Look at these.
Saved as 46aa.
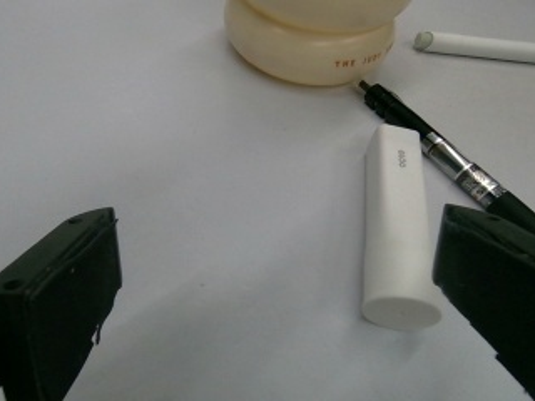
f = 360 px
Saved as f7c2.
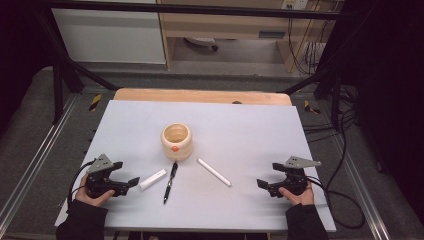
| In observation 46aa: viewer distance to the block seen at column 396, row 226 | 14 centimetres |
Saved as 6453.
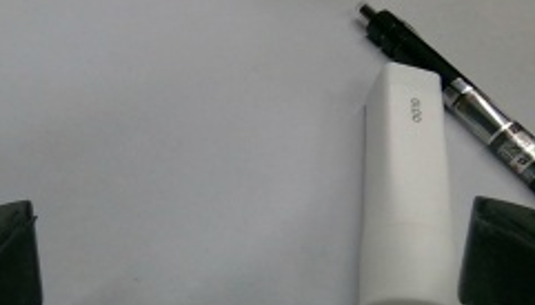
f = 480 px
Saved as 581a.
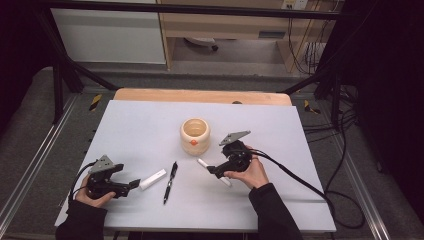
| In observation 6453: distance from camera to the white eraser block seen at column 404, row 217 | 13 centimetres |
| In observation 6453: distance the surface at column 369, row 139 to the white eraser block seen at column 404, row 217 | 4 centimetres |
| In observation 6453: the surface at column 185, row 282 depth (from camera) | 13 centimetres |
